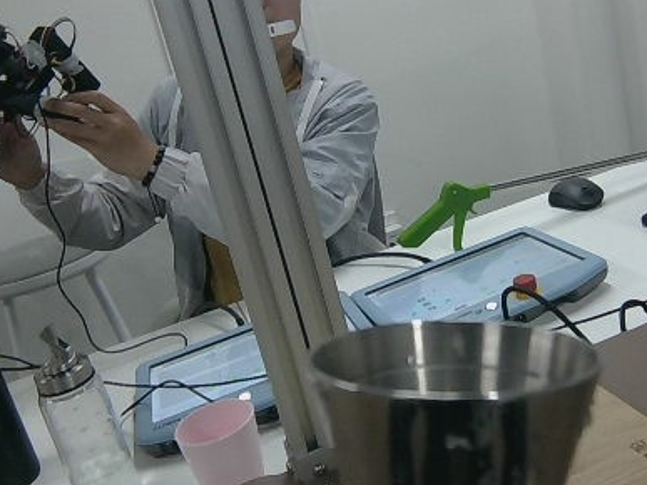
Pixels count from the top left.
In this image, is pixel x=430, y=44 over 2 metres away from the camera? Answer yes or no.
Answer: yes
Which of the two, pixel x=254, y=161 or pixel x=428, y=148, is further from the camera?
Answer: Pixel x=428, y=148 lies farther out.
What's the as-the-crow-flies distance from pixel x=356, y=427 to pixel x=594, y=428?
Answer: About 0.42 metres.
Let me know the depth of pixel x=30, y=285.
Answer: 2.00 metres.
